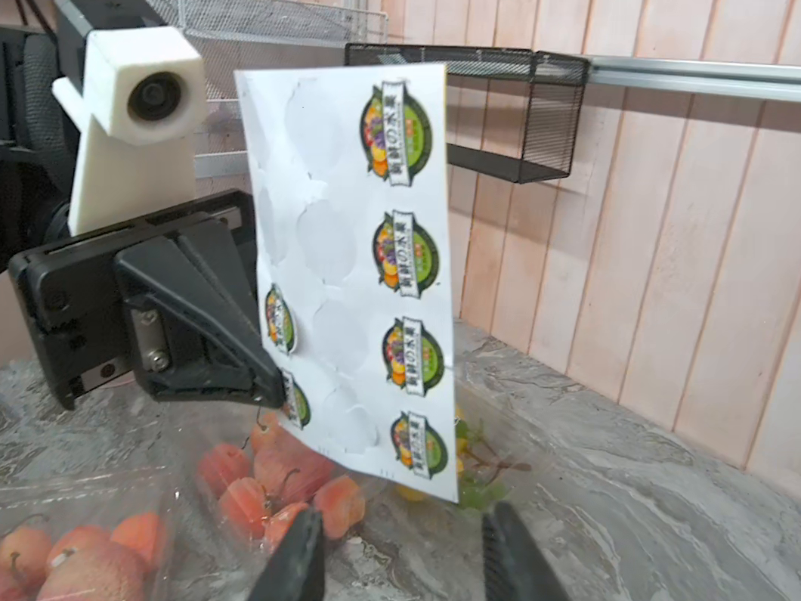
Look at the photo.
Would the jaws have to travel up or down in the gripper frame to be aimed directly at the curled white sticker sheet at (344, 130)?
Up.
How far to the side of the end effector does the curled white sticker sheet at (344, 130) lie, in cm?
Left: 1.8 centimeters.
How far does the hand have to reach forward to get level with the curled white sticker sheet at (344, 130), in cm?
About 7.1 centimeters.
